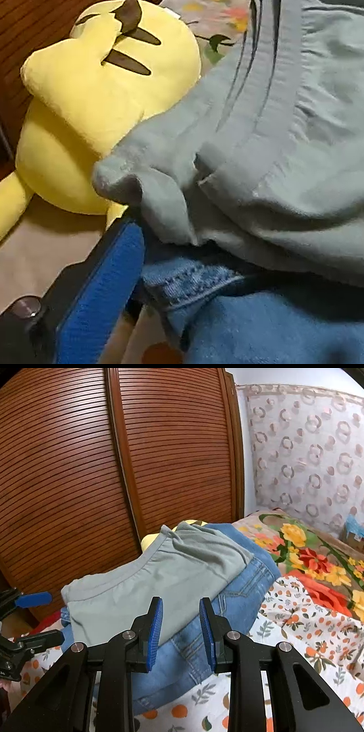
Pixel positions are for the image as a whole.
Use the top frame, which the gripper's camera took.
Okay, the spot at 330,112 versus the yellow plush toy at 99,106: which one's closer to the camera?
spot at 330,112

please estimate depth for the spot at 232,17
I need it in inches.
35.4

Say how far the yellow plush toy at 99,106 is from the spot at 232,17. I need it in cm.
54.9

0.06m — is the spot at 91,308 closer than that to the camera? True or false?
false

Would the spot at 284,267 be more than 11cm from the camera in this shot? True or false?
true

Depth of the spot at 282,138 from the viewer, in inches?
6.2

